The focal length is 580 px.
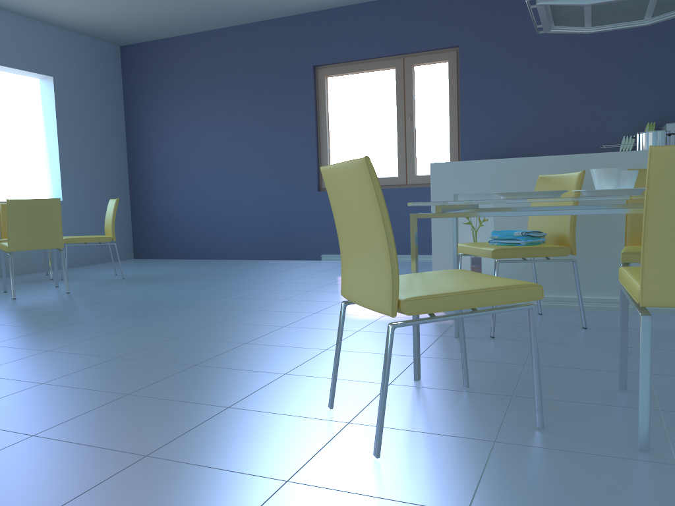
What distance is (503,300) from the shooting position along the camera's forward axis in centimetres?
143

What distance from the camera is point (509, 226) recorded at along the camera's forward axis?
315cm

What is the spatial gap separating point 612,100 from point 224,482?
4.72 metres

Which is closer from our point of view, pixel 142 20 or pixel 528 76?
pixel 528 76

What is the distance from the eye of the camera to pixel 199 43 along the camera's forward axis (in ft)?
21.0

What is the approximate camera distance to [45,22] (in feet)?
19.3

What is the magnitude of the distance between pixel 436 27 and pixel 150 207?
12.4 feet

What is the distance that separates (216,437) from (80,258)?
5.41 metres

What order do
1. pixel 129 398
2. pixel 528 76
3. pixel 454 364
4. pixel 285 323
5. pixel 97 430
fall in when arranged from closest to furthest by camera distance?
1. pixel 97 430
2. pixel 129 398
3. pixel 454 364
4. pixel 285 323
5. pixel 528 76

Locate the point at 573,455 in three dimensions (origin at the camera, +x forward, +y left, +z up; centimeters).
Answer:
(134, -54, -47)

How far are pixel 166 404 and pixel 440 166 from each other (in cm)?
207

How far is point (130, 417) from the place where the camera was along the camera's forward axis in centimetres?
169

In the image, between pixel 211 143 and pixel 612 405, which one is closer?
pixel 612 405

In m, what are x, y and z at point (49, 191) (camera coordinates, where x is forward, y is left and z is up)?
(6.16, 3.03, 0.65)

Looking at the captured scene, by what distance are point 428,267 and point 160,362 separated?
10.7 feet

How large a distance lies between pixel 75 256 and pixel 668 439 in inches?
238

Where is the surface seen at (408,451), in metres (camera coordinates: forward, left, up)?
(1.40, -0.17, -0.47)

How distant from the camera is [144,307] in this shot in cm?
357

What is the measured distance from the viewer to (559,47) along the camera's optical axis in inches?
196

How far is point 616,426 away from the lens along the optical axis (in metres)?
1.50

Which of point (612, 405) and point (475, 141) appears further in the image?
point (475, 141)

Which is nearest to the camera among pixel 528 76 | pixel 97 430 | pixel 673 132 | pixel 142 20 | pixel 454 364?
pixel 97 430

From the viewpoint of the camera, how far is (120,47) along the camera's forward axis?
6831 mm
